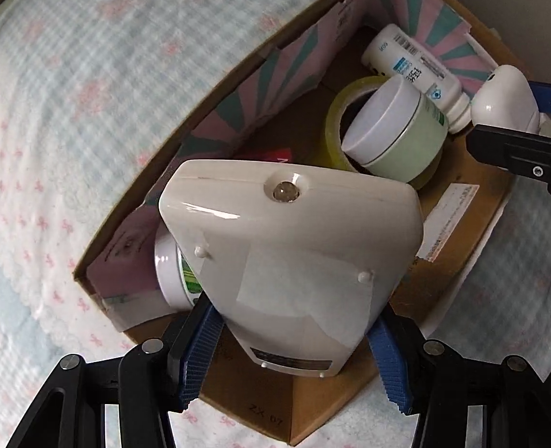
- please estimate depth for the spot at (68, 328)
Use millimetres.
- 249 millimetres
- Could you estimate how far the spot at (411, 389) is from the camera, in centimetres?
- 6.0 centimetres
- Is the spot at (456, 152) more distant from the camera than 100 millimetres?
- Yes
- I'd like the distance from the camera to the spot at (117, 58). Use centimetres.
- 24.1 centimetres
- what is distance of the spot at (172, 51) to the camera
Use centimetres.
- 24.2 centimetres
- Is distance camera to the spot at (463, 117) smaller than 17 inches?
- Yes
